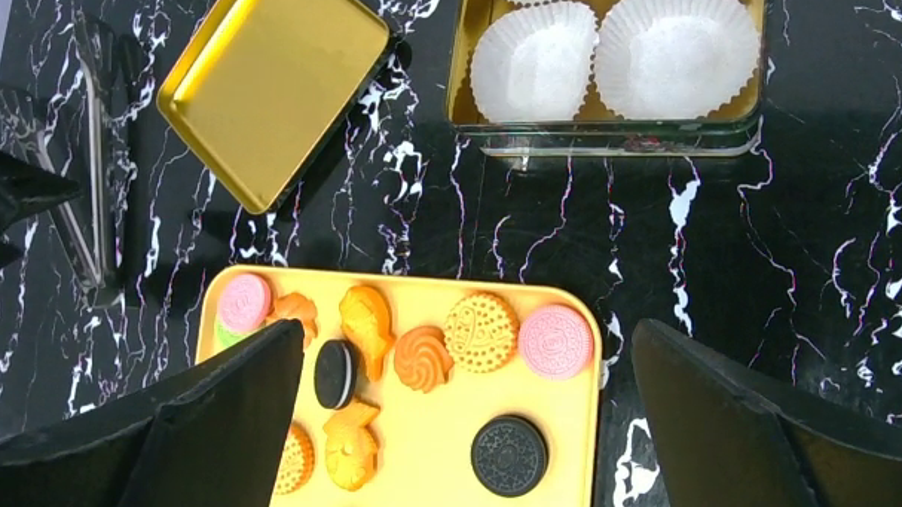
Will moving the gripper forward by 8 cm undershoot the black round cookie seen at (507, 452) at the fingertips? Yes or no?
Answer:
no
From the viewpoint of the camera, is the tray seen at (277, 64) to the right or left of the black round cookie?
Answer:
left
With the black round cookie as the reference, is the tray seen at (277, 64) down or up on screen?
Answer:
up
